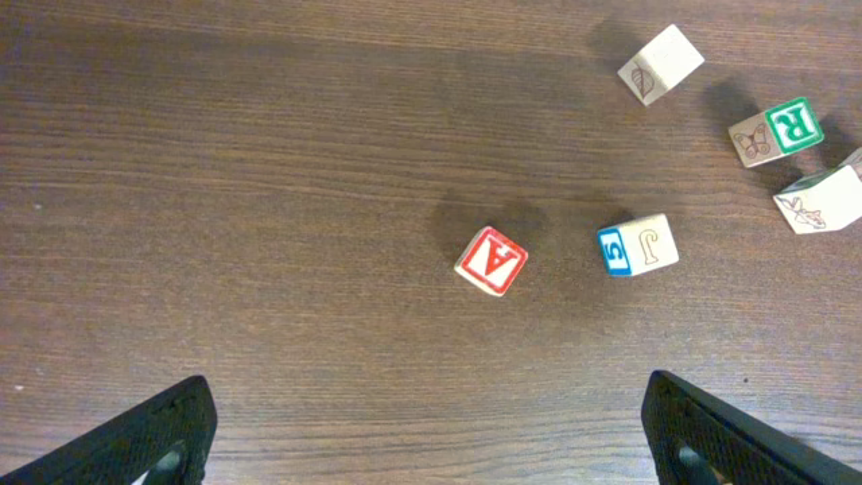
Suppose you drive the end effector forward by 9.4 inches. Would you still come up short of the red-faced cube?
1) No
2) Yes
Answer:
1)
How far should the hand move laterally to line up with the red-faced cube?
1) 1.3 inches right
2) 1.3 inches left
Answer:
1)
